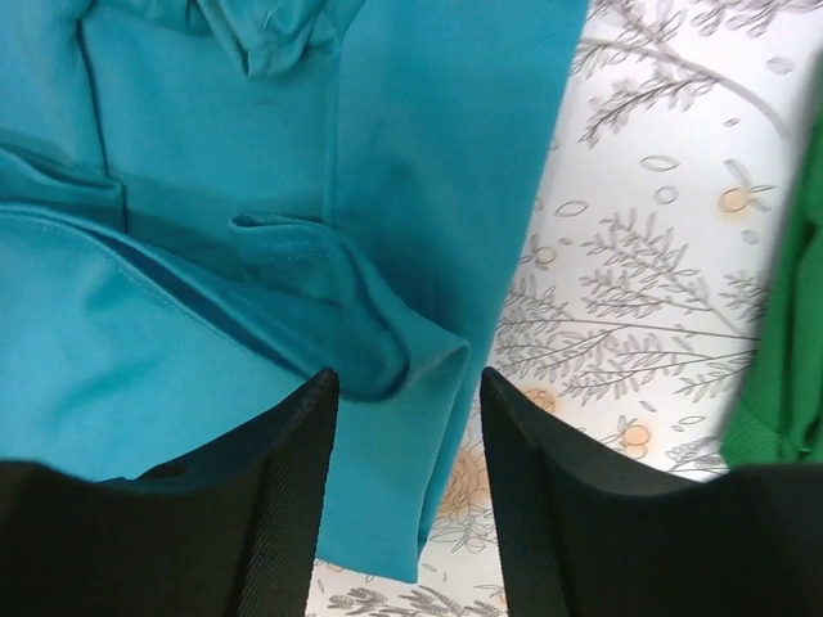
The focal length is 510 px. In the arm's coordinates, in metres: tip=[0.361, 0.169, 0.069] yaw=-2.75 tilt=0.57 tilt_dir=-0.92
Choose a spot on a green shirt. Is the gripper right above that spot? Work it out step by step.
Green shirt: pixel (776, 418)
Spot straight below the gripper: (417, 352)
Offset right in the image: about 0.124 m
Offset up in the image: about -0.024 m
Image right, in the arm's axes = (cos(yaw), sin(yaw)) = (cos(-2.75), sin(-2.75)) = (-0.924, -0.382)
Image up, in the arm's axes = (-sin(yaw), cos(yaw)) = (0.382, -0.924)
Move = offset right * image right + offset up * image up = 0.124 * (-0.924, -0.382) + (-0.024) * (0.382, -0.924) = (-0.124, -0.025) m
New position = tip + move = (0.361, 0.169) + (-0.124, -0.025) = (0.237, 0.144) m
Length of the move = sqrt((-0.124)^2 + (-0.025)^2) = 0.126 m
Lined up (within 0.02 m)? 0.126 >= 0.02, so no
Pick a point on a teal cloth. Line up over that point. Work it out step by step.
Teal cloth: pixel (259, 193)
Spot straight below the gripper: (417, 352)
Offset right in the image: about -0.065 m
Offset up in the image: about 0.049 m
Image right, in the arm's axes = (cos(yaw), sin(yaw)) = (cos(-2.75), sin(-2.75)) = (-0.924, -0.382)
Image up, in the arm's axes = (-sin(yaw), cos(yaw)) = (0.382, -0.924)
Move = offset right * image right + offset up * image up = -0.065 * (-0.924, -0.382) + 0.049 * (0.382, -0.924) = (0.079, -0.020) m
New position = tip + move = (0.361, 0.169) + (0.079, -0.020) = (0.440, 0.149) m
Length of the move = sqrt(0.079^2 + (-0.020)^2) = 0.081 m
Lined up before the move (within 0.02 m)? 0.081 >= 0.02, so no
